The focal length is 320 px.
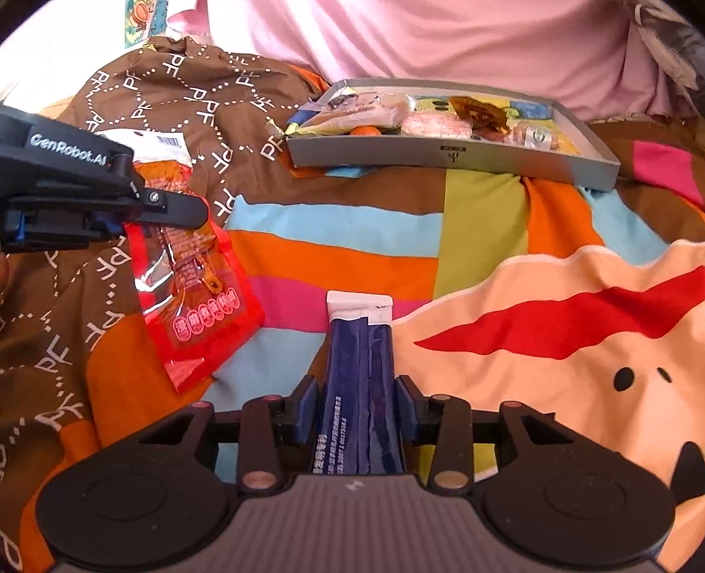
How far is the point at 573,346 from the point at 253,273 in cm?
23.5

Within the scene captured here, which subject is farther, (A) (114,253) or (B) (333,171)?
(B) (333,171)

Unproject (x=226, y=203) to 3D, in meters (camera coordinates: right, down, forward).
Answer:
(-0.127, -0.100, 0.291)

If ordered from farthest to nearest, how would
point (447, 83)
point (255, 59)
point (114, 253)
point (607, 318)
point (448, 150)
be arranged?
point (447, 83), point (255, 59), point (448, 150), point (114, 253), point (607, 318)

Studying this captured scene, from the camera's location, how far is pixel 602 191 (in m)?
0.254

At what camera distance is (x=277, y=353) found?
0.190 meters

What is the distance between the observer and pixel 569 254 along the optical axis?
0.222 m

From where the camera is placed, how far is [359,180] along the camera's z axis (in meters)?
0.313

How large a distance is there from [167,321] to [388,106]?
288 mm

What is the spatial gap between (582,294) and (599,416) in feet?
0.343

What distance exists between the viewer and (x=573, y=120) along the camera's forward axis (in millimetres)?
325

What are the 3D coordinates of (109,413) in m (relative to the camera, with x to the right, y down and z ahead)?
(-0.124, 0.054, 0.123)

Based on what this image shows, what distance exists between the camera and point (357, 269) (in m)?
0.245

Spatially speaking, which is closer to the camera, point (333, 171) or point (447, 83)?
point (333, 171)

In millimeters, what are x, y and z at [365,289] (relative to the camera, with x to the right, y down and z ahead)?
(7, -12, 236)

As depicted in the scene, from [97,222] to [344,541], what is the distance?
0.180 meters

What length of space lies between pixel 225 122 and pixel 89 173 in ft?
0.920

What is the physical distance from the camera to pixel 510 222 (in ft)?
0.801

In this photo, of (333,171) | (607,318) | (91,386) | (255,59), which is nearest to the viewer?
(91,386)

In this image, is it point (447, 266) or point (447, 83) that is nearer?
point (447, 266)

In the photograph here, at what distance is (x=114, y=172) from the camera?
8.8 cm

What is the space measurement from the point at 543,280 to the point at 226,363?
22.6 centimetres

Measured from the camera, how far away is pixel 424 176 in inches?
11.01
